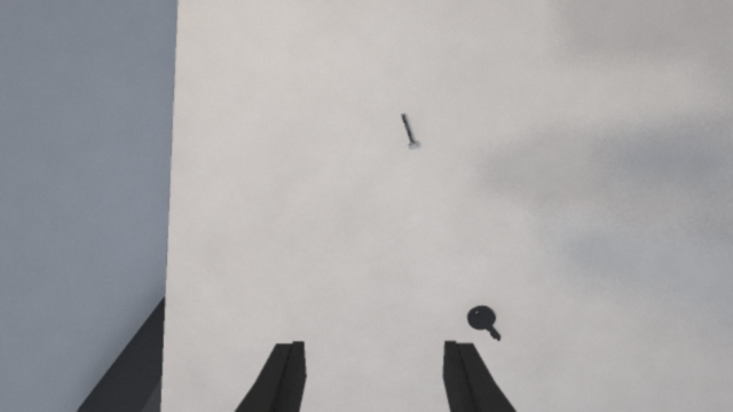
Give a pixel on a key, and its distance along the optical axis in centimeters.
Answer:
(483, 319), 36.9 centimeters

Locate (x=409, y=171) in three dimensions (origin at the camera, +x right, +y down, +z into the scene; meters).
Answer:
(0.032, -0.026, 0.318)

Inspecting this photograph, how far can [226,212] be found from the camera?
340 mm

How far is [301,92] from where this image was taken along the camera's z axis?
29.7 centimetres

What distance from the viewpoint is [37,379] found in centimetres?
80.3

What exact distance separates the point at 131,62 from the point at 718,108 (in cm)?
94.1

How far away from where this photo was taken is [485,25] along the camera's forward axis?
0.899 ft

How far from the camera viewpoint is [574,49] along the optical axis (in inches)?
10.93

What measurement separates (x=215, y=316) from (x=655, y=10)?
0.40 meters

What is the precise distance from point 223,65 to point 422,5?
137 mm

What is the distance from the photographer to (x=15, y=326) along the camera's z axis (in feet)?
2.33

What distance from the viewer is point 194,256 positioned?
0.36m

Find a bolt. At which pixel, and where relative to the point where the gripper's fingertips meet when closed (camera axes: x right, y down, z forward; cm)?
(411,143), offset (3.0, -7.5, 21.6)

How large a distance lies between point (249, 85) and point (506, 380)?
1.119ft

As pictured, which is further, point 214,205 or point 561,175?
point 214,205

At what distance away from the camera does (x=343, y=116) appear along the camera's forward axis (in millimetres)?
303

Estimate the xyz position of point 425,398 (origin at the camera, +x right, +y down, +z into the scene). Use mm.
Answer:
(57, 187, 417)

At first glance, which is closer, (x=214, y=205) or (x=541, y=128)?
(x=541, y=128)

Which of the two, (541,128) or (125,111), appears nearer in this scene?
(541,128)
